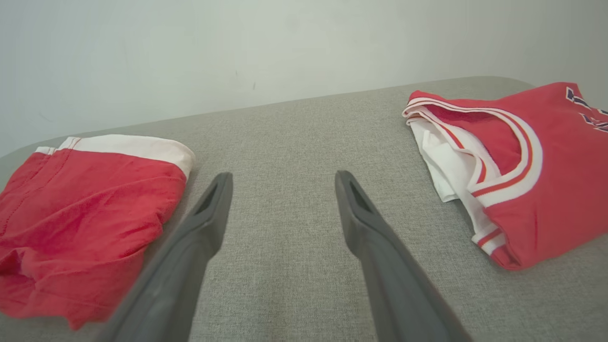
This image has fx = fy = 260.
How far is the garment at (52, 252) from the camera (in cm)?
21.1
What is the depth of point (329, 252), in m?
0.188
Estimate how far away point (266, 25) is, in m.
0.536
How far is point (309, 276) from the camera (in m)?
0.178
